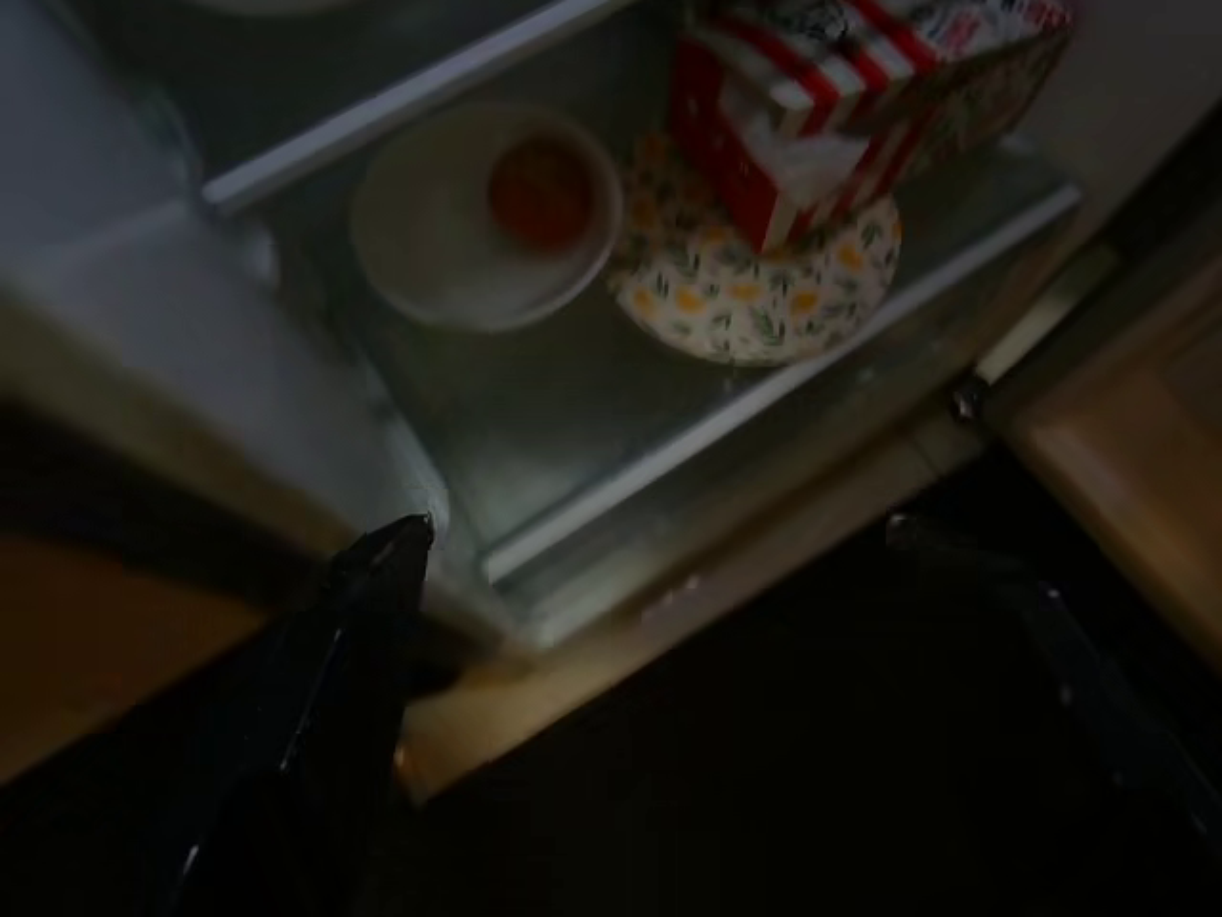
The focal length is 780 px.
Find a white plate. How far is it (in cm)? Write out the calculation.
Pixel: (487, 220)
Edges: (363, 271), (612, 164)
Apparent size = sqrt((612 - 363)^2 + (271 - 164)^2) = 271 px
Physical size ≈ 15.2 cm
Distance = focal length * physical size / apparent size = 780 * 15.2 / 271 = 43.7 cm
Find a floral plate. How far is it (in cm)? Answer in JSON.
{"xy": [764, 287], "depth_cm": 46.6}
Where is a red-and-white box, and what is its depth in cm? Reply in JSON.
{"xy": [820, 96], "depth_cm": 37.5}
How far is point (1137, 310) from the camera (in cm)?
49.8
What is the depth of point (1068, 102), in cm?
46.1
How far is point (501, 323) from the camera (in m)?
0.42
